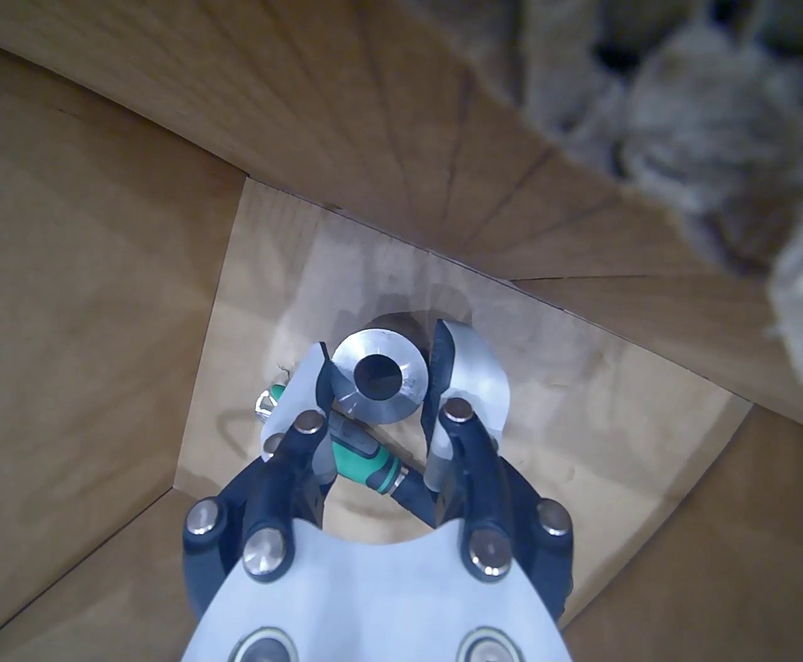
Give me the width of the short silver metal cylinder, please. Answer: Best guess: 3.6 cm.
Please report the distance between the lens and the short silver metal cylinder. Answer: It's 10.9 cm away.
